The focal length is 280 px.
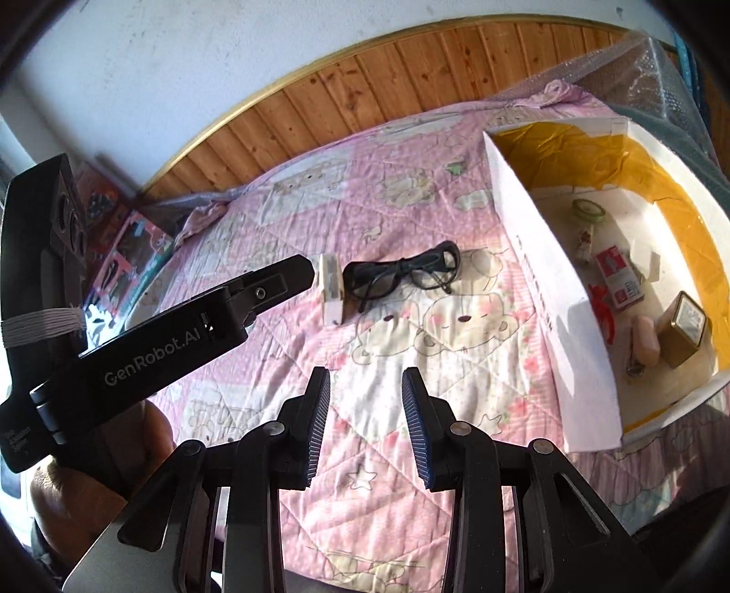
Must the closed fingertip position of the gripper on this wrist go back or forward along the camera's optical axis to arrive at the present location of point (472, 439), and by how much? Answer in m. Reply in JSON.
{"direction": "back", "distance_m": 0.056}

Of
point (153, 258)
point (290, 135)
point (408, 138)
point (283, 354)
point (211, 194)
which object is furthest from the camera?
point (211, 194)

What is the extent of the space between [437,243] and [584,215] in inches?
8.14

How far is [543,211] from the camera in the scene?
11.49 inches

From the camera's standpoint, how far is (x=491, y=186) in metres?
0.354

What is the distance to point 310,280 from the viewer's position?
0.137m

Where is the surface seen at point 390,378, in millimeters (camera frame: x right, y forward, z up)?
(30, 278, -77)

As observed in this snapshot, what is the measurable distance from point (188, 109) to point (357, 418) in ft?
2.654

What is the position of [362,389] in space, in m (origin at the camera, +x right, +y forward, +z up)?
(0.001, 0.284, -0.091)

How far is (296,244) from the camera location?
47.0 centimetres

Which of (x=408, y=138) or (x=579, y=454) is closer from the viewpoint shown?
(x=579, y=454)

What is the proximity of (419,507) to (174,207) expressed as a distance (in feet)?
3.317

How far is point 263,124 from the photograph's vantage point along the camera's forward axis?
571 millimetres

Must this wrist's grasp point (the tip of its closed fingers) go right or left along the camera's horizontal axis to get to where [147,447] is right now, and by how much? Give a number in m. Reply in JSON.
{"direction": "left", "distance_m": 0.092}

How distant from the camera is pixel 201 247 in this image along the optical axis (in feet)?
2.215

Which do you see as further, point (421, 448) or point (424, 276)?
point (424, 276)

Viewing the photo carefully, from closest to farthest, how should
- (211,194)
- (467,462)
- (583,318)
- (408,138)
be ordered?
(467,462), (583,318), (408,138), (211,194)

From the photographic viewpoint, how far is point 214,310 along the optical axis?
7.8 cm

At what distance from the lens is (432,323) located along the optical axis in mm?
289

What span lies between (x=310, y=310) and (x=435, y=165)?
12.49 inches

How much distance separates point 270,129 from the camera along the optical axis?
582mm

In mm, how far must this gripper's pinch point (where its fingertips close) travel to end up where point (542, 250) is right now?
161

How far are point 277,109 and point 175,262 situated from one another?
499 millimetres

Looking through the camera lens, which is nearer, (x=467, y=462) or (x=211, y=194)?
(x=467, y=462)

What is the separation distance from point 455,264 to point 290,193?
1.460 ft

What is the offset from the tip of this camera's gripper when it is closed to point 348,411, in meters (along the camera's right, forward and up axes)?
(-0.015, 0.148, -0.077)

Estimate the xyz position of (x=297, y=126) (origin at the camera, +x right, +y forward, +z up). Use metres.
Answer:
(-0.156, 0.580, 0.431)
